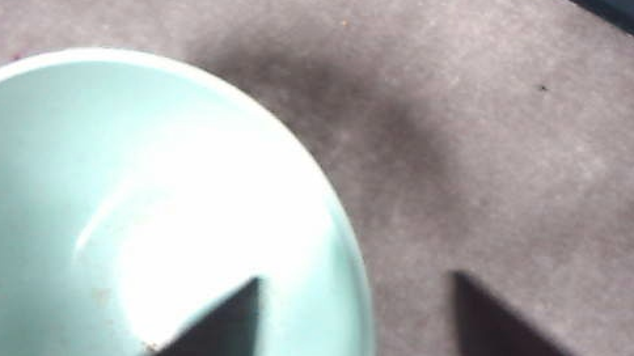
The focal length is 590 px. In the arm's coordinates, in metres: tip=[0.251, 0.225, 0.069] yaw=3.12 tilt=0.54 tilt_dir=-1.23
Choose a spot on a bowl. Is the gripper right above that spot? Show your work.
Bowl: pixel (111, 187)
Spot straight below the gripper: (361, 289)
Error right in the picture ≈ -0.080 m
Error up in the picture ≈ 0.023 m
Picture right, in the arm's axes = (cos(yaw), sin(yaw)) = (cos(3.12), sin(3.12)) = (-1.000, 0.022)
Picture up, in the arm's axes = (-sin(yaw), cos(yaw)) = (-0.022, -1.000)
Move = error right · picture right + error up · picture up = -0.080 · (-1.000, 0.022) + 0.023 · (-0.022, -1.000) = (0.079, -0.025) m
Target = tip + move = (0.251, 0.225) + (0.079, -0.025) = (0.330, 0.200) m
Length of the move = √(0.079² + (-0.025)²) = 0.083 m
Lined up (within 0.02 m)? 0.083 ≥ 0.02, so no
